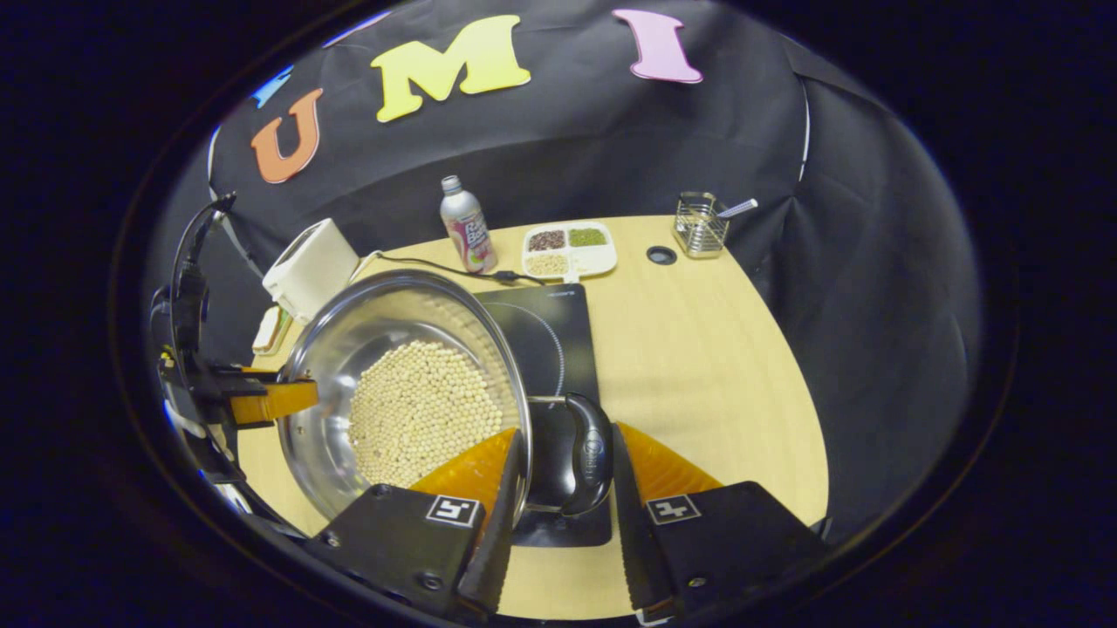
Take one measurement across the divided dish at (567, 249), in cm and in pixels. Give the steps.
True span ≈ 16.1 cm
Opposite edges: (522, 258), (615, 247)
Apparent span = √((615 - 522)² + (258 - 247)²) = 94 px
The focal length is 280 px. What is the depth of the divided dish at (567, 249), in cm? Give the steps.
Depth = focal length × true span / apparent span = 280 × 16.1 / 94 = 48.0 cm
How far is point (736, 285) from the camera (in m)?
0.389
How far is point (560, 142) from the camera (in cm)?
48.3
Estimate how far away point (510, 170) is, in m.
0.532
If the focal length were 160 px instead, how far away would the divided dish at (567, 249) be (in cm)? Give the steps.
Depth = focal length × true span / apparent span = 160 × 16.1 / 94 = 27.4 cm
